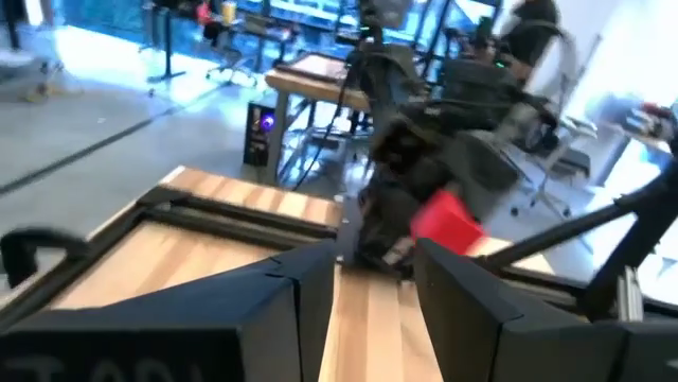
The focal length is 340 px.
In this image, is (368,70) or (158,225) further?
(368,70)

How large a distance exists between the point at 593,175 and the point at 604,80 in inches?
39.18

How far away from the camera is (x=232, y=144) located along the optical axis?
9.555 ft

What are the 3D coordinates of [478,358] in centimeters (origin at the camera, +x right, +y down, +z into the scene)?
(2.6, 3.1, 6.5)

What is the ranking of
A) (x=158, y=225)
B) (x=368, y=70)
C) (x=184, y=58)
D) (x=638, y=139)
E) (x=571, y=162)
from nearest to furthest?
1. (x=158, y=225)
2. (x=368, y=70)
3. (x=571, y=162)
4. (x=638, y=139)
5. (x=184, y=58)

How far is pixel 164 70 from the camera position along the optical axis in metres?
4.072

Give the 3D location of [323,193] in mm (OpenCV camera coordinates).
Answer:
(-132, -6, 2416)

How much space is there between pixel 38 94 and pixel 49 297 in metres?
3.499

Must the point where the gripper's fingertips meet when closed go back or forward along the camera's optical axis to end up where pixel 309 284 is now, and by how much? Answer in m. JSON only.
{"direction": "back", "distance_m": 0.035}

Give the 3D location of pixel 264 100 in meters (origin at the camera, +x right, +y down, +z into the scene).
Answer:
(-0.586, -0.705, 2.573)

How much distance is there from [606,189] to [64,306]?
4361 mm

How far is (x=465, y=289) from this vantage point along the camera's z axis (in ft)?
0.230

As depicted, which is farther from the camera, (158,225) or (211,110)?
(211,110)

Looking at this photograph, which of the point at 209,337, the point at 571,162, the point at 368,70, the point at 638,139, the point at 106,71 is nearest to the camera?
the point at 209,337

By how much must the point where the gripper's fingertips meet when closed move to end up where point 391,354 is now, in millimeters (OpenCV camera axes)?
(49, 173, 300)

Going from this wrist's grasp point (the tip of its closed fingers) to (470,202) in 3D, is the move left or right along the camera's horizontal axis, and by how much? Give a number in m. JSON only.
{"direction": "right", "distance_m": 0.089}

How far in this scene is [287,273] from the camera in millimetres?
75

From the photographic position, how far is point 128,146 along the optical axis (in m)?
2.502

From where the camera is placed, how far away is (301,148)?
8.886 feet

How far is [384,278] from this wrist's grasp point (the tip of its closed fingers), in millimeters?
434

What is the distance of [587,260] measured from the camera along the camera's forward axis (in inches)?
98.13

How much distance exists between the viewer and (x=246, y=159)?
257.1cm

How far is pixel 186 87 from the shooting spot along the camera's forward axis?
3.947 meters

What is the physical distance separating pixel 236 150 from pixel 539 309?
115.46 inches

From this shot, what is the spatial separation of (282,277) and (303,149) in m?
2.724

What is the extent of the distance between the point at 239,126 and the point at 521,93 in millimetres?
3266

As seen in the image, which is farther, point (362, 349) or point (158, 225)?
point (158, 225)
